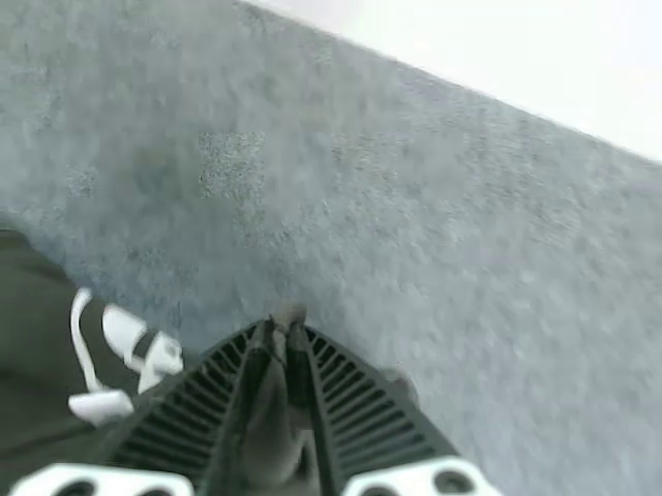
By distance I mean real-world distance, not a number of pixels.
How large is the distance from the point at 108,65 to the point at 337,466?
1.036 ft

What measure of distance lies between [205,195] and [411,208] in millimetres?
129

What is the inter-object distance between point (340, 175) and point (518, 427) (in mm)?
181

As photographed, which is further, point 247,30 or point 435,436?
point 247,30

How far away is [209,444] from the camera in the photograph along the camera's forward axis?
0.086 metres

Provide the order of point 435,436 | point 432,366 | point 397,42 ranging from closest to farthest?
point 435,436 < point 432,366 < point 397,42

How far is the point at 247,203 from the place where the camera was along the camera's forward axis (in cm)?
28.8

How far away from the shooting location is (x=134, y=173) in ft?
0.946

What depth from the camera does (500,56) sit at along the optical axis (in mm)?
300

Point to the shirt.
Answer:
[26,350]

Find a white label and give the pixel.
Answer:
(122, 328)

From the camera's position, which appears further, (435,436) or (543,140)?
(543,140)

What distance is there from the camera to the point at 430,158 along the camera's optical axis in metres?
0.307

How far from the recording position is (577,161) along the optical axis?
31.4 cm

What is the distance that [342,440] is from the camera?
87mm

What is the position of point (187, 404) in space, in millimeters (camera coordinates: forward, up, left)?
(93, -31, 30)

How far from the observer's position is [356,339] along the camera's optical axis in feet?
0.889

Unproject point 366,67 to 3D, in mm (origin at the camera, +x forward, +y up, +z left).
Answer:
(324, 125, -19)
